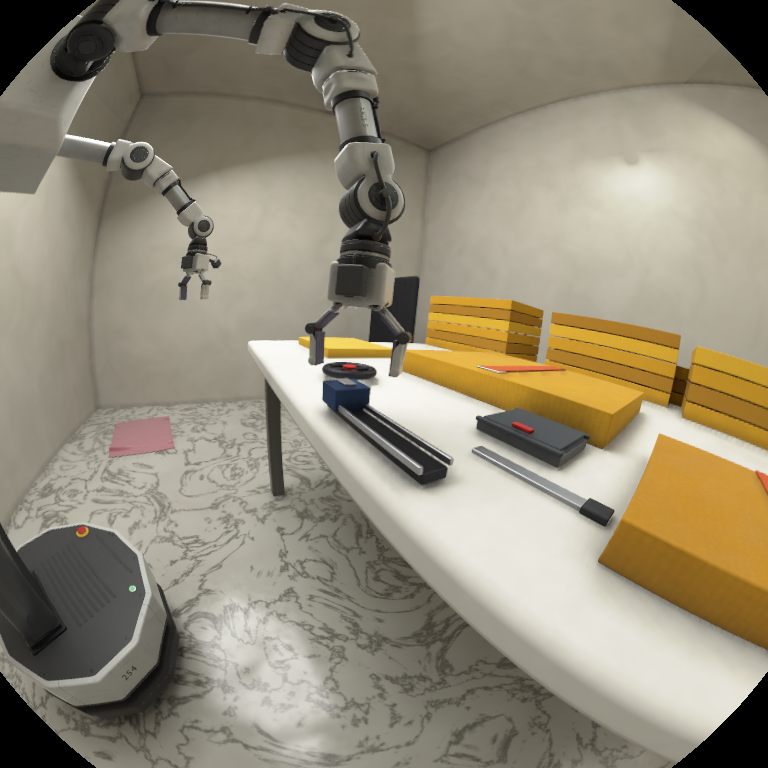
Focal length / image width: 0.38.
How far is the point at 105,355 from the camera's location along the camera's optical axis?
1.662 meters

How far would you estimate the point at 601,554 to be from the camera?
13.4cm

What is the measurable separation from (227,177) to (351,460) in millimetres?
2803

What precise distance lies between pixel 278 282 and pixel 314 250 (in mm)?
461

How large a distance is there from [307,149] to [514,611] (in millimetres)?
3232

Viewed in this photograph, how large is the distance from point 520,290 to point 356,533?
2091 mm

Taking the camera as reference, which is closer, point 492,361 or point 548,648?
point 548,648

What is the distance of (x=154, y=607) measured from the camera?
369 millimetres

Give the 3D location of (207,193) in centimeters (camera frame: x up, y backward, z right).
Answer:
(165.1, -179.3, -153.0)

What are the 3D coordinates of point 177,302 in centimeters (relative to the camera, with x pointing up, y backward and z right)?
(69.0, -194.6, -174.8)

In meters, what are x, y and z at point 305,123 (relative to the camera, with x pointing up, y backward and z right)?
(2.602, -1.980, -0.784)

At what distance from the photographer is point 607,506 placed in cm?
18.7

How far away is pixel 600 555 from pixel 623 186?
233.9 cm

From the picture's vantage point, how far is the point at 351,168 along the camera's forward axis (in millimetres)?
277

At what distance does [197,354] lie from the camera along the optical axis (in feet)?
7.070

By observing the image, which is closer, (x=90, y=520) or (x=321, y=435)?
(x=321, y=435)

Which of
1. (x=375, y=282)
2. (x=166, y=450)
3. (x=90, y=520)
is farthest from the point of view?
(x=166, y=450)

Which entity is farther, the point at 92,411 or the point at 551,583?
the point at 92,411

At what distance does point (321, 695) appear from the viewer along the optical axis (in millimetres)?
403

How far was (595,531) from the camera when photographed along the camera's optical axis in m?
0.168

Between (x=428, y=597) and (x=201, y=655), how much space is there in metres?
0.738

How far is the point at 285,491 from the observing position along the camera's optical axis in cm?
129.3

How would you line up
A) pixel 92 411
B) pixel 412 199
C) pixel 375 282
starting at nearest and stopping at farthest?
1. pixel 375 282
2. pixel 92 411
3. pixel 412 199
